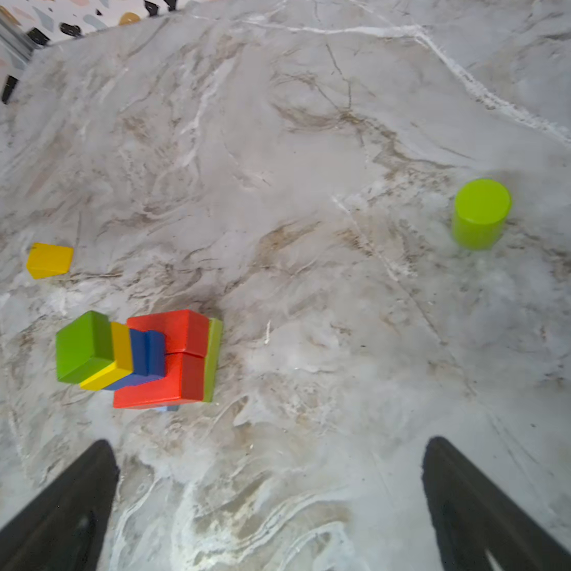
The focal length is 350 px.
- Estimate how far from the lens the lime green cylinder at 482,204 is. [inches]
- ~8.2 inches
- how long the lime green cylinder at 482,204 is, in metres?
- ~0.043 metres
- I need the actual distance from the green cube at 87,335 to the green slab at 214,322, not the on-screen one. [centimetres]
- ~10.1 centimetres
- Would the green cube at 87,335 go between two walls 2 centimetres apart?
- no
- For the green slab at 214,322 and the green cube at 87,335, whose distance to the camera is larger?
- the green slab
